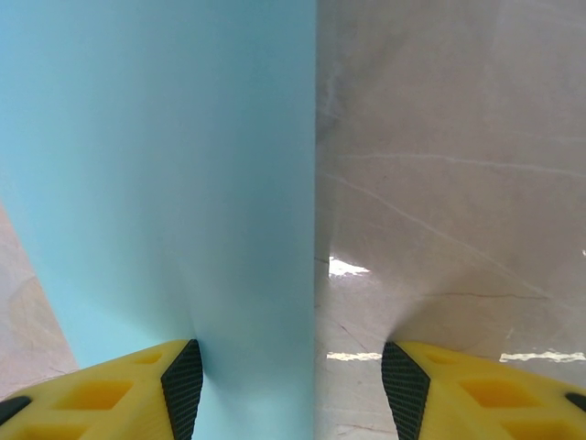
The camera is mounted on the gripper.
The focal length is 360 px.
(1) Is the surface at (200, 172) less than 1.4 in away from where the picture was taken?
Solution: Nope.
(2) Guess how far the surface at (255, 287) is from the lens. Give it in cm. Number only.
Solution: 8.9
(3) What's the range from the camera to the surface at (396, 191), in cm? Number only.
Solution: 7.0
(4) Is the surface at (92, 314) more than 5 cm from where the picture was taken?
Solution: Yep.
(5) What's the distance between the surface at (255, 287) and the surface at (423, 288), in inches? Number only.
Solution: 1.6
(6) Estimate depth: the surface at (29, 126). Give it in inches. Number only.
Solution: 3.3
